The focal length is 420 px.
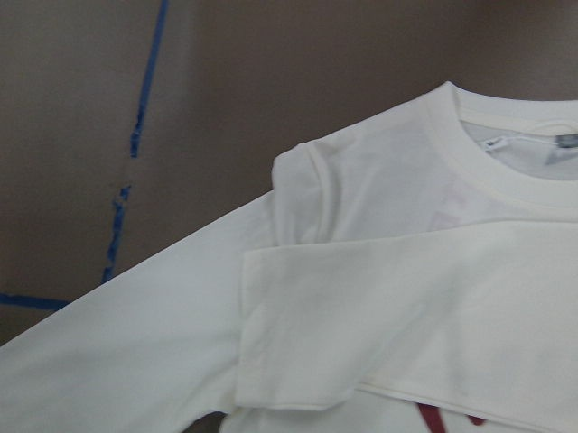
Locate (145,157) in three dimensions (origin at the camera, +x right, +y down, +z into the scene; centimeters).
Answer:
(-13.7, -5.5, 39.6)

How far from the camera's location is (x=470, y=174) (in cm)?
31.4

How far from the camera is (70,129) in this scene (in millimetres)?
430

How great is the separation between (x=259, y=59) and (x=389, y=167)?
0.163m

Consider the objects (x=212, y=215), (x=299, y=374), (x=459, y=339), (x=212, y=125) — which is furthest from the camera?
(x=212, y=125)

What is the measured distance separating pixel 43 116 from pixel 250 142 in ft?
0.796

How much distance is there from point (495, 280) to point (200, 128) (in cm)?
27.7

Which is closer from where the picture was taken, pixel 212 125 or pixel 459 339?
pixel 459 339

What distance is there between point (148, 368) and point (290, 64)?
0.290 metres

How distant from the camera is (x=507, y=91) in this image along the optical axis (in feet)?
1.059

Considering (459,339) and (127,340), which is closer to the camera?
(459,339)

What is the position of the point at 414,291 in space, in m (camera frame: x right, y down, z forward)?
(0.090, 0.055, 0.301)

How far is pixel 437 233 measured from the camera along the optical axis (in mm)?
310

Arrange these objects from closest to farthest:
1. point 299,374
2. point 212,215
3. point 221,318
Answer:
point 299,374, point 221,318, point 212,215

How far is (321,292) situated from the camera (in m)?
0.320

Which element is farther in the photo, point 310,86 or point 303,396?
point 310,86

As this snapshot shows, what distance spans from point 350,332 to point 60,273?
0.274m

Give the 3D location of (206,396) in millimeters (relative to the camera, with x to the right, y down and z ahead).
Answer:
(-65, 141, 323)

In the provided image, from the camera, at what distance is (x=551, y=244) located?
288 millimetres

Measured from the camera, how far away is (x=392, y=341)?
0.295 meters

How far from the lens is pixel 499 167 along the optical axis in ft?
1.017

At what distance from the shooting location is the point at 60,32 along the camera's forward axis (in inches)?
18.53

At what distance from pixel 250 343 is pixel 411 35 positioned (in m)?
0.288
